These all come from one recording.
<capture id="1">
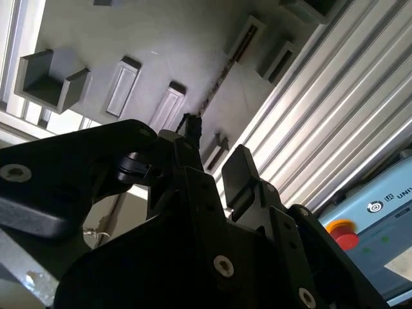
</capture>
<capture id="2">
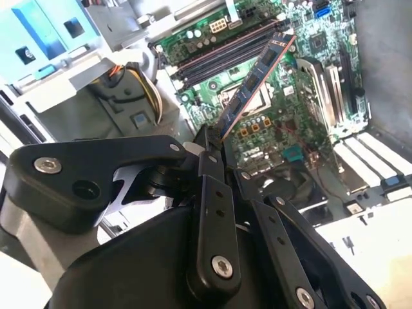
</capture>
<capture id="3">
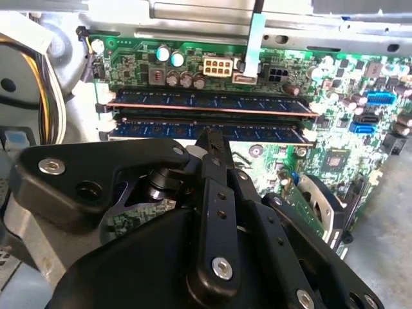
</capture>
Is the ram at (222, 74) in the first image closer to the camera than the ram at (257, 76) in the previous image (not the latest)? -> nope
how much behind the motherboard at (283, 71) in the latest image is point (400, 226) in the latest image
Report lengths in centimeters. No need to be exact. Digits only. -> 4
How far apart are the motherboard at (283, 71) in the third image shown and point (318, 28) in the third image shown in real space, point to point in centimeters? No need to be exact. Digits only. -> 4
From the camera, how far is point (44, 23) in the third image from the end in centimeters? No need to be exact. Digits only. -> 22
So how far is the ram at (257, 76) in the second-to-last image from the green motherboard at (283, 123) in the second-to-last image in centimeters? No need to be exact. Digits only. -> 26
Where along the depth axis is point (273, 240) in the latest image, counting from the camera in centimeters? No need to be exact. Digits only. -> 8
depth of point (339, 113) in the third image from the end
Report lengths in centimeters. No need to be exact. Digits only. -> 27
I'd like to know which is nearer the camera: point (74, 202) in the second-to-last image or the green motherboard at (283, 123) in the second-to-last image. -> point (74, 202) in the second-to-last image
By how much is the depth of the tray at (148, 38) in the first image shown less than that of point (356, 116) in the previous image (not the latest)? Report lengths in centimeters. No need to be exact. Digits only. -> 16
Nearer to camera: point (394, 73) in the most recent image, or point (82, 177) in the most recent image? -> point (82, 177) in the most recent image
